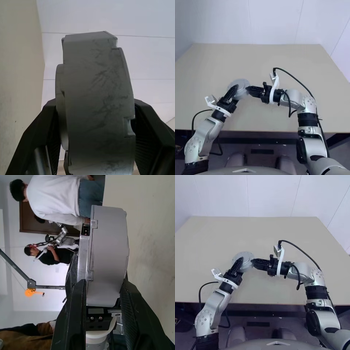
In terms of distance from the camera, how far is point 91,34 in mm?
87

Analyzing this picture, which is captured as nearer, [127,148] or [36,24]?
[127,148]

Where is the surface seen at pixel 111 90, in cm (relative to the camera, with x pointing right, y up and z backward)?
(1.1, -0.1, -6.8)

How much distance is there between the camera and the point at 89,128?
0.211ft

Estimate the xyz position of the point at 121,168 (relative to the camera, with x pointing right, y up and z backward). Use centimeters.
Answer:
(1.7, -3.9, -7.0)

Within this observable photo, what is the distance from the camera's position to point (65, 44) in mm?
80

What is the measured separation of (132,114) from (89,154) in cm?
2.7

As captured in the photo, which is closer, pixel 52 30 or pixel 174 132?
pixel 174 132

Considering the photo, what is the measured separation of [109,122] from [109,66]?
1.07 inches

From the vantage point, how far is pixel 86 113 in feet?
0.21

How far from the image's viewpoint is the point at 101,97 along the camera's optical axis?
67 mm

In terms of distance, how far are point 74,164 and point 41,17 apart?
23.32 inches

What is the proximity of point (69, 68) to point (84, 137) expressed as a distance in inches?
1.32

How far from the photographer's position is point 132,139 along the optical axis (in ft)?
0.21

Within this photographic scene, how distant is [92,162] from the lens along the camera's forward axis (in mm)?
67

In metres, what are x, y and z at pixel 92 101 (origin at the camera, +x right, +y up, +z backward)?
(0.002, -0.006, -0.066)

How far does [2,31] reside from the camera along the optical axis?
236 millimetres

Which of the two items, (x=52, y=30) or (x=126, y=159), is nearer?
(x=126, y=159)

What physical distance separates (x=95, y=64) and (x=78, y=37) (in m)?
0.02

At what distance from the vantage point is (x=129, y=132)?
0.216 ft
